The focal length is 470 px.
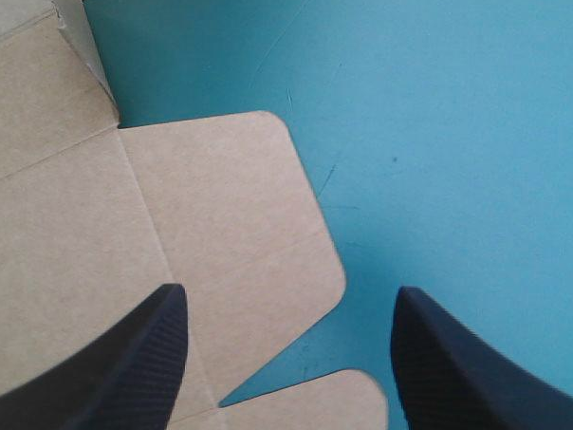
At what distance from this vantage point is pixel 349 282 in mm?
274

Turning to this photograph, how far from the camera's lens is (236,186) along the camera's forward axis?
0.930ft

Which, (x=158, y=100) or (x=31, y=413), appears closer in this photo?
(x=31, y=413)

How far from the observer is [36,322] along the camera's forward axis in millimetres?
294

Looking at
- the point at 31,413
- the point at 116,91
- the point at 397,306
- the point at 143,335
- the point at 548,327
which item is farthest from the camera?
the point at 116,91

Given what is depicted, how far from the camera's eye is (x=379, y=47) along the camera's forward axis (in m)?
0.281

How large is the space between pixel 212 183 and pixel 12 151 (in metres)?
0.140

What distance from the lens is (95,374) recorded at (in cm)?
7.9

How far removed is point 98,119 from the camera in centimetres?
30.0

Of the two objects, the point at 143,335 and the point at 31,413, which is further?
the point at 143,335

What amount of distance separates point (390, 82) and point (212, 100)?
0.110 meters

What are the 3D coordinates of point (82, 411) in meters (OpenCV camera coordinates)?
(-0.028, 0.027, 0.067)

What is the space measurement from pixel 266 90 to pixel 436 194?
0.120m

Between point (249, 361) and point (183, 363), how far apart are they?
162mm

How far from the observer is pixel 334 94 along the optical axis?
28.3cm

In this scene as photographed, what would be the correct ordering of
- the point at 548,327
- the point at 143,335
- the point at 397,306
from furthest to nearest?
the point at 548,327
the point at 397,306
the point at 143,335

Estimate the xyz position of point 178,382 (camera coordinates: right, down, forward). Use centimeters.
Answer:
(-2.6, 4.1, 11.8)

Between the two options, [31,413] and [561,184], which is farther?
[561,184]

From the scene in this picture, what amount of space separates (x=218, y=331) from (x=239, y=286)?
0.029 meters

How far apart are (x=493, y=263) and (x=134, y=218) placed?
0.210 meters

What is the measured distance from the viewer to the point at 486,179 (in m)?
0.267

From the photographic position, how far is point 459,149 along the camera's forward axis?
0.887 ft

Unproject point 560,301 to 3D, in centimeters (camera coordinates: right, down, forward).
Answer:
(14.8, 4.6, 25.8)
